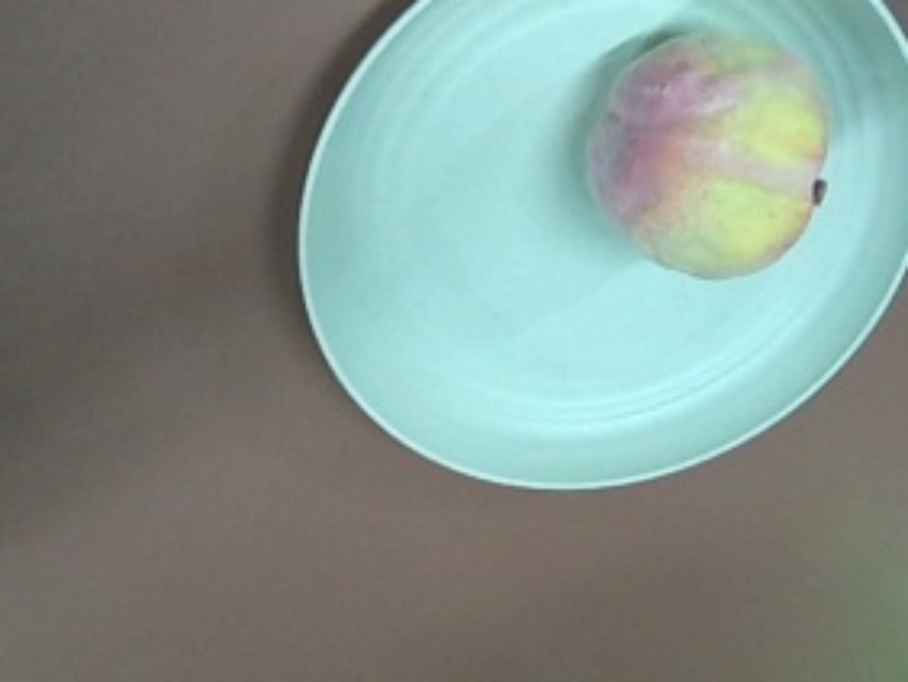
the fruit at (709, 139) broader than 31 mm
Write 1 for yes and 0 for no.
1
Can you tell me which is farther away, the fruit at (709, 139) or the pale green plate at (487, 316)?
My answer is the pale green plate.
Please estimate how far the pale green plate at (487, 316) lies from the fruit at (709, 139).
Best guess: 12.3 cm.
